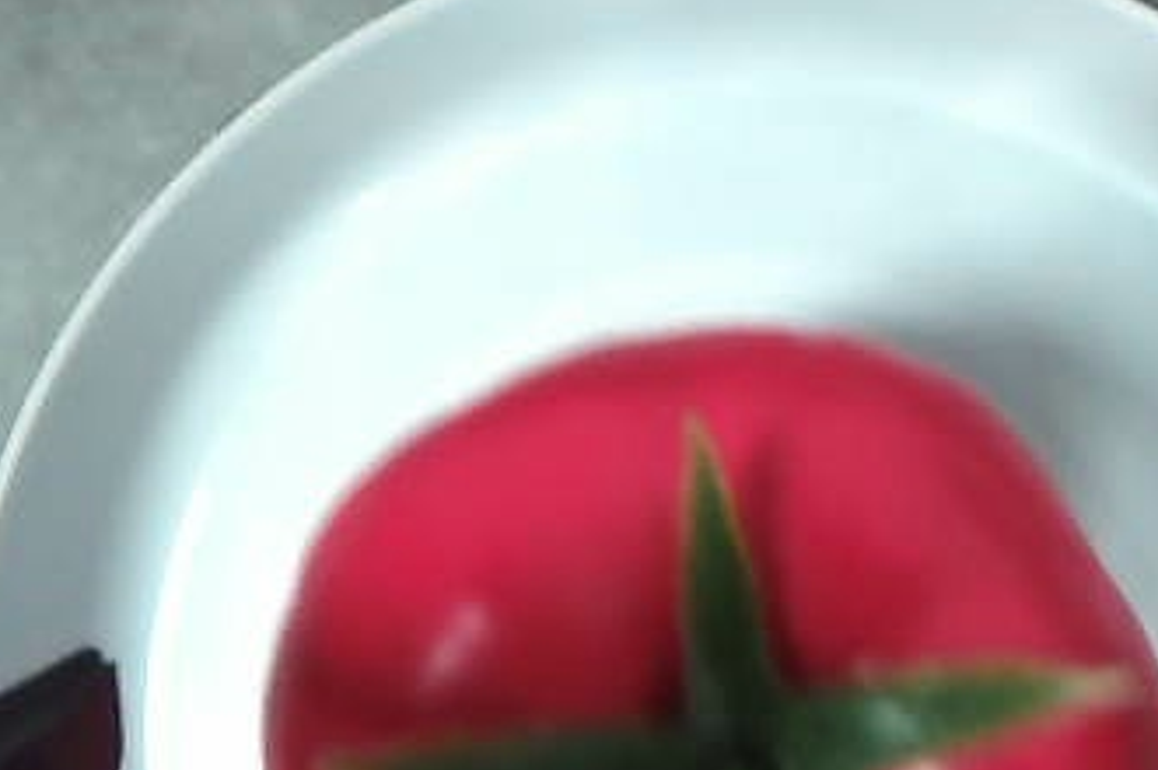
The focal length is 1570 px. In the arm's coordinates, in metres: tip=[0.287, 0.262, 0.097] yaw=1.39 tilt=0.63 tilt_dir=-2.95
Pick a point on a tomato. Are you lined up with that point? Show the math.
Tomato: pixel (722, 726)
Going straight down, the gripper lands at: (686, 695)
Gap right in the picture ≈ 0.003 m
Gap up in the picture ≈ -0.002 m
Picture right, in the arm's axes = (cos(yaw), sin(yaw)) = (cos(1.39), sin(1.39)) = (0.180, 0.984)
Picture up, in the arm's axes = (-sin(yaw), cos(yaw)) = (-0.984, 0.180)
Move = gap right × picture right + gap up × picture up = 0.003 × (0.180, 0.984) + (-0.002) × (-0.984, 0.180) = (0.003, 0.003) m
New position = tip + move = (0.287, 0.262) + (0.003, 0.003) = (0.290, 0.265) m
Distance to move = √(0.003² + 0.003²) = 0.004 m
Lined up (within 0.02 m)? 0.004 < 0.02, so yes
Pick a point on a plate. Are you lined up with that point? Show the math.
Plate: pixel (925, 145)
Going straight down, the gripper lands at: (686, 695)
Gap right in the picture ≈ 0.015 m
Gap up in the picture ≈ 0.063 m
Picture right, in the arm's axes = (cos(yaw), sin(yaw)) = (cos(1.39), sin(1.39)) = (0.180, 0.984)
Picture up, in the arm's axes = (-sin(yaw), cos(yaw)) = (-0.984, 0.180)
Move = gap right × picture right + gap up × picture up = 0.015 × (0.180, 0.984) + 0.063 × (-0.984, 0.180) = (-0.059, 0.026) m
New position = tip + move = (0.287, 0.262) + (-0.059, 0.026) = (0.228, 0.288) m
Distance to move = √((-0.059)² + 0.026²) = 0.064 m
Lined up (within 0.02 m)? 0.064 ≥ 0.02, so no
